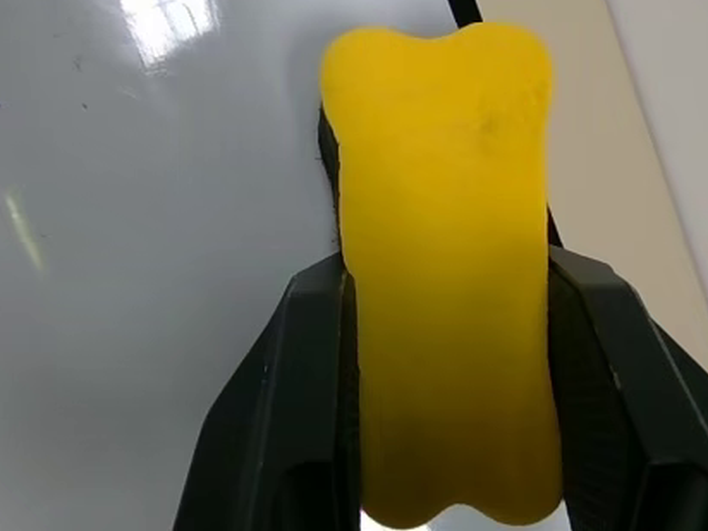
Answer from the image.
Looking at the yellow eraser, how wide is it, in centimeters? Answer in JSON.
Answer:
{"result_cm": 2.5}
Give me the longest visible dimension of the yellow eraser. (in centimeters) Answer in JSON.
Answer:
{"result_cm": 6.1}
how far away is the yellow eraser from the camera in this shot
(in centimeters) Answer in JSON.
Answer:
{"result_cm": 9.3}
